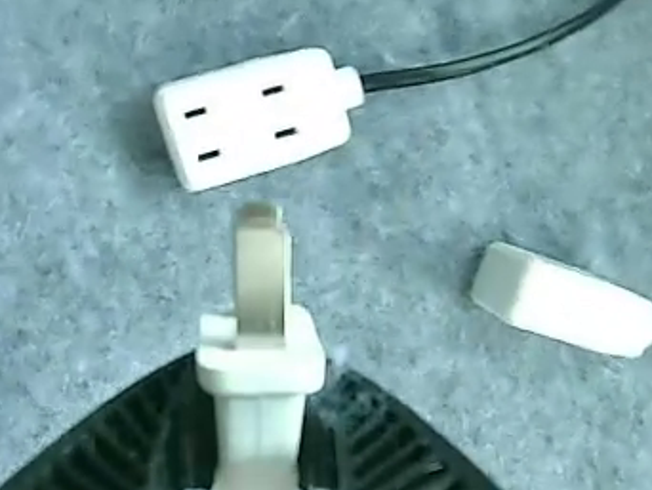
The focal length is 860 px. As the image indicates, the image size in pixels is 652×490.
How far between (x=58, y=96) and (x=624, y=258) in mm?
188

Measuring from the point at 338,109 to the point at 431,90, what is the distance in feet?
0.130

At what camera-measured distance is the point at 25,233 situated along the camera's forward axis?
23.5cm

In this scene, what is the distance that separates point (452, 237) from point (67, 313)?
0.389ft

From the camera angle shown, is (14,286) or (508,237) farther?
(508,237)

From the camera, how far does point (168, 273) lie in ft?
0.808

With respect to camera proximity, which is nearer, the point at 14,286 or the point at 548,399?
the point at 14,286

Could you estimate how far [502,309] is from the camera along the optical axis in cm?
25.5

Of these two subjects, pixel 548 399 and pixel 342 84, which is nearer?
pixel 342 84

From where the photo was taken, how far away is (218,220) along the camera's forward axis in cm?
24.9

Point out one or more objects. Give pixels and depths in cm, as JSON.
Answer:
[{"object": "outlet socket", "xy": [246, 121], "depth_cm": 23.1}]

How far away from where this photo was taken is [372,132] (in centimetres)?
25.9

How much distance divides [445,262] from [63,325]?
117mm

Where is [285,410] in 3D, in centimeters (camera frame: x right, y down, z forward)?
(-0.6, 2.3, 11.8)

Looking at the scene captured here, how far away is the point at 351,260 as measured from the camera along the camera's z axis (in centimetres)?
26.3

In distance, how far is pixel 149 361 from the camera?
0.248m

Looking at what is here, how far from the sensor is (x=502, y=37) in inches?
10.55

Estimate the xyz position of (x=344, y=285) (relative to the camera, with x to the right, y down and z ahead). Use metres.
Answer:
(0.006, 0.012, 0.263)
